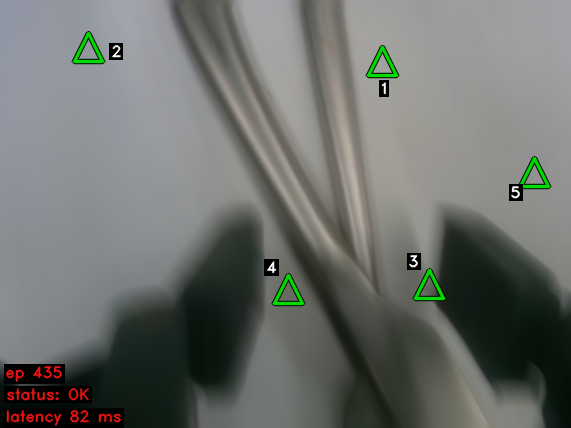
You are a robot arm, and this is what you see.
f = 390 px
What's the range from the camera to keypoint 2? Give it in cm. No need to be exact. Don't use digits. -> thirteen centimetres
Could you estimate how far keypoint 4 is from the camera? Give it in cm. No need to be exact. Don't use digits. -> twelve centimetres
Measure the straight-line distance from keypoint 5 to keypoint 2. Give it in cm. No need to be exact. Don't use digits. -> fifteen centimetres
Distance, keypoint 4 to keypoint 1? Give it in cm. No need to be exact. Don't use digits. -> eight centimetres
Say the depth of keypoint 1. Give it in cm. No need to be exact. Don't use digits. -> thirteen centimetres
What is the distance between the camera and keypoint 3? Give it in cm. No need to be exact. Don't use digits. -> eleven centimetres
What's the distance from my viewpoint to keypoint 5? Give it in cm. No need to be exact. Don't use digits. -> twelve centimetres
